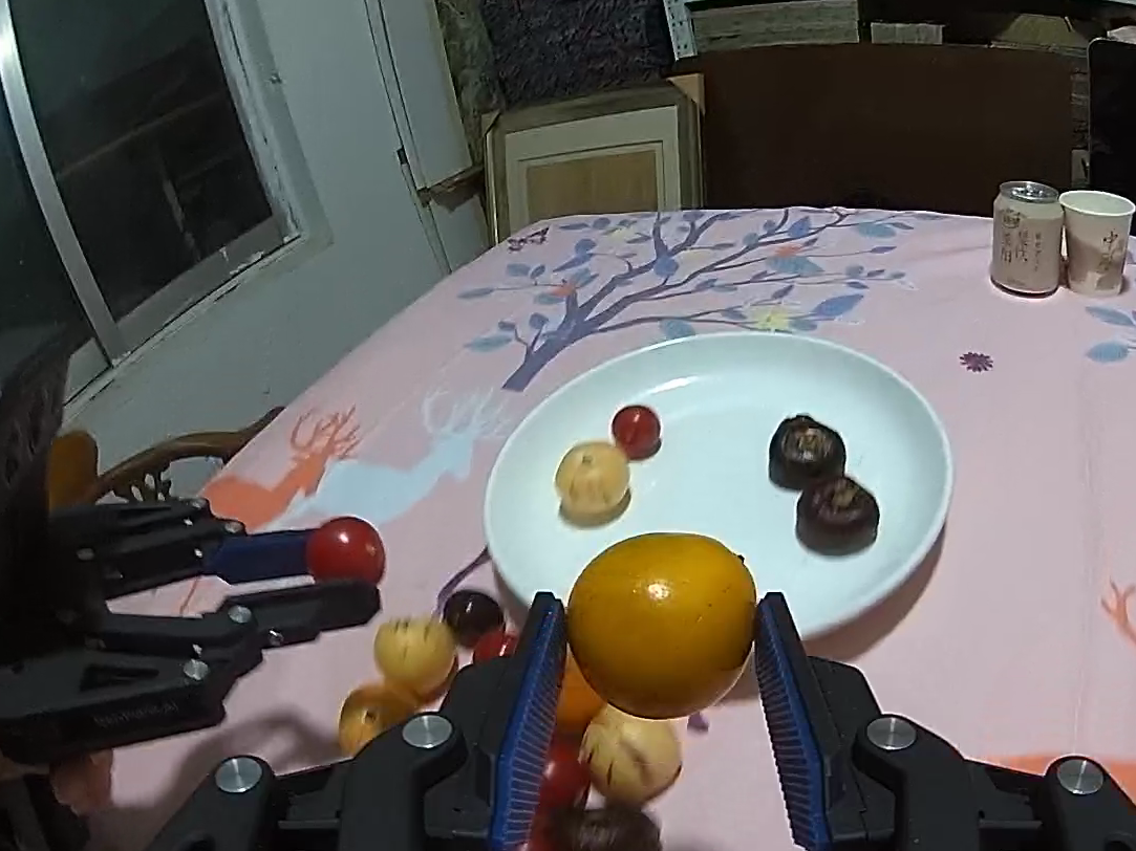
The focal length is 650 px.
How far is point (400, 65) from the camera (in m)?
1.374
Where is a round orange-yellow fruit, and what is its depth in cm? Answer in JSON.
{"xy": [660, 615], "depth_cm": 11.0}
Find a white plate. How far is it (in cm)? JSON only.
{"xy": [719, 393], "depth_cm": 43.7}
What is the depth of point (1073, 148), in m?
1.021
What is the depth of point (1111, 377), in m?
0.384
